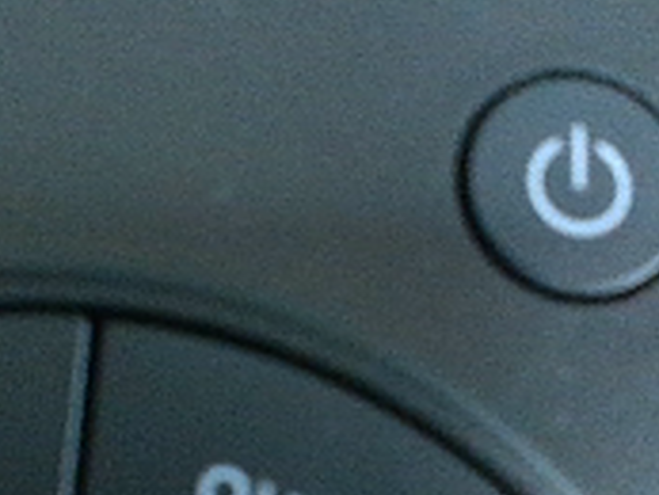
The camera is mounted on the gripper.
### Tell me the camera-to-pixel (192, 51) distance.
Approx. 2.3 in.

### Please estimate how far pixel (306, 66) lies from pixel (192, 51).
Approx. 0.2 in.

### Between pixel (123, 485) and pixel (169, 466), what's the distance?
Approx. 0.1 in.

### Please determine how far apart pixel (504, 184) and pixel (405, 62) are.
Approx. 0.3 in.

